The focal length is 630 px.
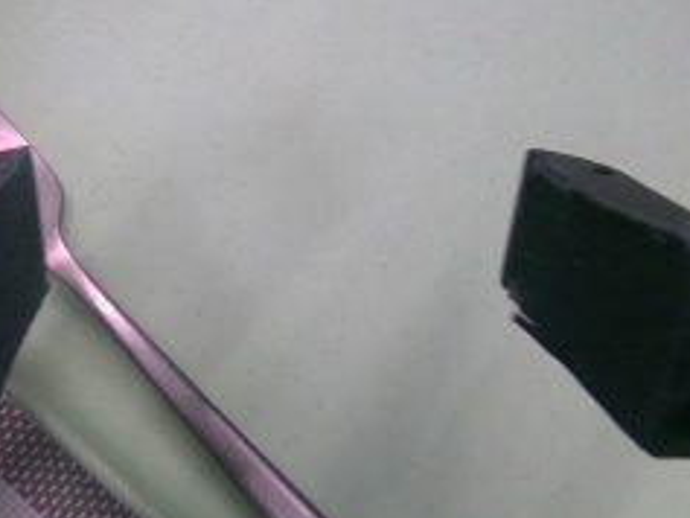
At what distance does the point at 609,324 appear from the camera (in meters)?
0.092

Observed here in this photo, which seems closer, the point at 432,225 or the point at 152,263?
the point at 152,263

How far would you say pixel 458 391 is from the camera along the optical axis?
0.491 ft

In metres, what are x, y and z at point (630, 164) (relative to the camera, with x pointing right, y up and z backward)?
(0.073, 0.025, -0.180)

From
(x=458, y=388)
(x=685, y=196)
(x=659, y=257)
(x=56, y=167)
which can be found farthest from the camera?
(x=685, y=196)

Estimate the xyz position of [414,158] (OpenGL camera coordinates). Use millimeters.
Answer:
(16, 25, -159)

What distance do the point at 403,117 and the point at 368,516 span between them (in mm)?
93

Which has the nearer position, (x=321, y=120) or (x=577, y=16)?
(x=321, y=120)

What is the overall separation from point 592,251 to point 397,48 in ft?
0.296

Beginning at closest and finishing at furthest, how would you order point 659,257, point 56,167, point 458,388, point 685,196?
point 659,257 → point 56,167 → point 458,388 → point 685,196

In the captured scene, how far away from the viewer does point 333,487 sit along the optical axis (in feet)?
0.441

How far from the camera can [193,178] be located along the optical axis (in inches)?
5.47

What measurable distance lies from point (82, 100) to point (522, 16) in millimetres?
118

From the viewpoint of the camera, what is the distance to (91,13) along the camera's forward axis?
0.453ft

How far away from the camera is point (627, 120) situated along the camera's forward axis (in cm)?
18.3

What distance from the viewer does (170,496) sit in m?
0.121

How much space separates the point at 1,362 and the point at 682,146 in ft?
0.585

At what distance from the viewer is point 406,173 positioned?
157 mm

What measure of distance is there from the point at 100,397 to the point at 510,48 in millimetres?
135

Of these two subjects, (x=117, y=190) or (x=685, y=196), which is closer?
(x=117, y=190)

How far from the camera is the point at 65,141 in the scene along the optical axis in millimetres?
131

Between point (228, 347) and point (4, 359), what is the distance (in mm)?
54

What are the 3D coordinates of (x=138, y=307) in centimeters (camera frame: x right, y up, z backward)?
(-4.4, -1.0, -12.8)
